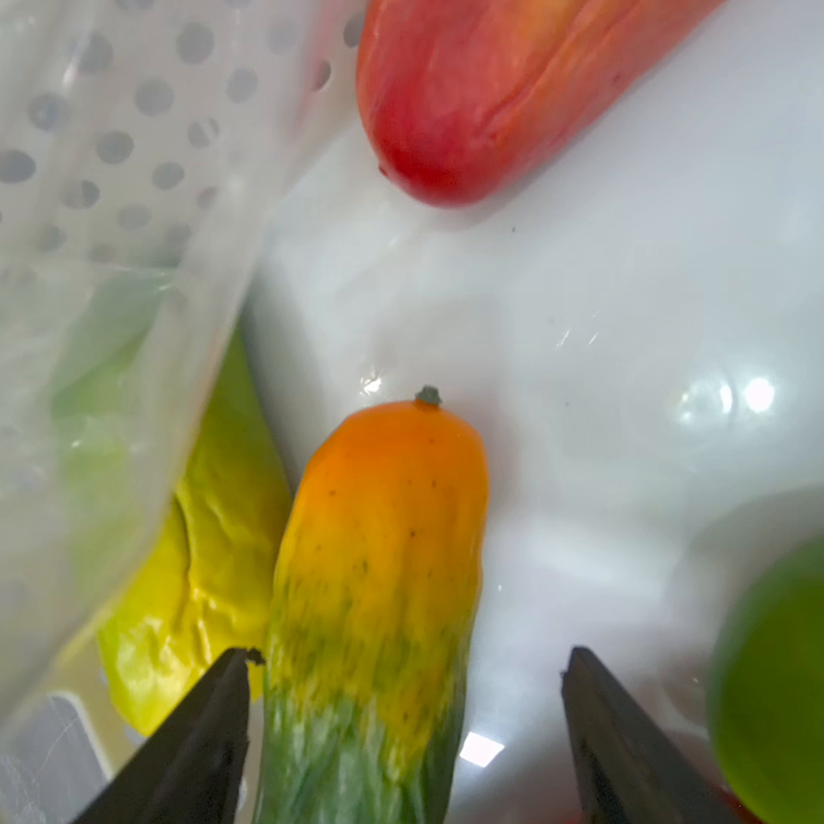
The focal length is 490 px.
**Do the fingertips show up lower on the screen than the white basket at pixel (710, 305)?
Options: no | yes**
yes

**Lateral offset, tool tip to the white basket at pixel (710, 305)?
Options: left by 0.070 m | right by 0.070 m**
right by 0.070 m

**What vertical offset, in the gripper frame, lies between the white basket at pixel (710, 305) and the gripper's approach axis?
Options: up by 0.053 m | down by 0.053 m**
up by 0.053 m

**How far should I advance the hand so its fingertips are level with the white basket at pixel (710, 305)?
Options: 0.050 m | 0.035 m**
0.050 m

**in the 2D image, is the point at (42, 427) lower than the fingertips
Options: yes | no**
no

